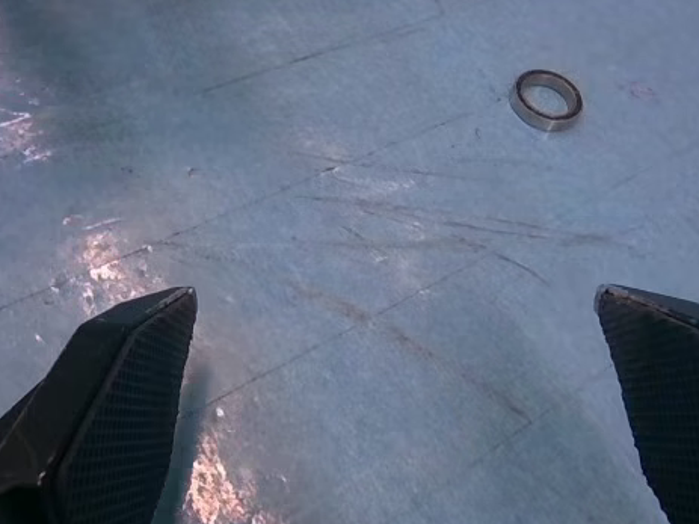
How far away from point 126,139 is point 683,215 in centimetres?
14.6

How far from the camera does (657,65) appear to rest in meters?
0.190

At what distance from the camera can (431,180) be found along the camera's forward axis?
15.1cm

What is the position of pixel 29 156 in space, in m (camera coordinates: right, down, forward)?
(-0.074, -0.025, 0.134)

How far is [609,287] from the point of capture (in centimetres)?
10.2

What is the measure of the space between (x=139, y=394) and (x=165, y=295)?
0.022 metres

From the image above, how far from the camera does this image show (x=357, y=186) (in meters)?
0.147

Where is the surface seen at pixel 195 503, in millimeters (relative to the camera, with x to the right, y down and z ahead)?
(-27, 43, 107)

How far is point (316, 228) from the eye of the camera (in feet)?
0.456

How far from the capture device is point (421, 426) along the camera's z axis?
121 millimetres

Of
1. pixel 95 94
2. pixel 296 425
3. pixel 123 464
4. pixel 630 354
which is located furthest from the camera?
pixel 95 94

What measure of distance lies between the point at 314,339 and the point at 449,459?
1.41 inches

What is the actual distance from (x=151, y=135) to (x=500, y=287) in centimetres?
9.1

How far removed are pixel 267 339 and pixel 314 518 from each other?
0.036 m

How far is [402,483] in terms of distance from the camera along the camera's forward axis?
0.115 meters

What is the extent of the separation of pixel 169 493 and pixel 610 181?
0.435 feet

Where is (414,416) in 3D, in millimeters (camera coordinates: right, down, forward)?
(13, 31, 121)

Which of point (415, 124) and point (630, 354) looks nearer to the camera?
point (630, 354)

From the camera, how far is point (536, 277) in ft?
0.468

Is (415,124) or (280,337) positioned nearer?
(280,337)

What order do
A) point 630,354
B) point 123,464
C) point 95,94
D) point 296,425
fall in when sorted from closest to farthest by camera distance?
point 123,464 < point 630,354 < point 296,425 < point 95,94

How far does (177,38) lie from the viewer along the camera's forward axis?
160mm

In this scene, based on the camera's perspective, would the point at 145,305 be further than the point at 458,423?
No
